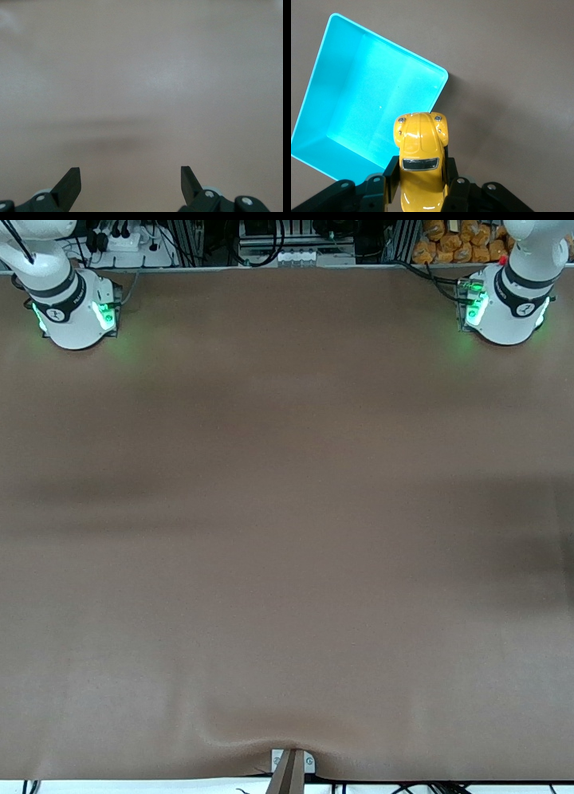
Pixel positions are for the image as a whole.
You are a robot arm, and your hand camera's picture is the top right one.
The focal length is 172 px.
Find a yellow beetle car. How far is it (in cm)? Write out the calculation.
Position in the image: (421, 150)
Edge pixels: (398, 162), (447, 162)
Apparent size = 447 − 398 = 49 px
Actual size ≈ 4.2 cm
Depth = focal length × actual size / apparent size = 172 × 4.2 / 49 = 14.7 cm
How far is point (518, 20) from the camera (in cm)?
35.9
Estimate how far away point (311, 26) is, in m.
0.420
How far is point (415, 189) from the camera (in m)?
0.141
